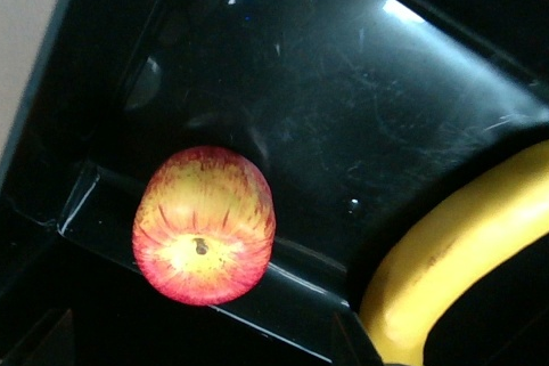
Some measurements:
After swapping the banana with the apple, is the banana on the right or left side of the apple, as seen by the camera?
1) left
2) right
1) left
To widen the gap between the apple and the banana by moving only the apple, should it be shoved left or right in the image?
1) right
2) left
2) left
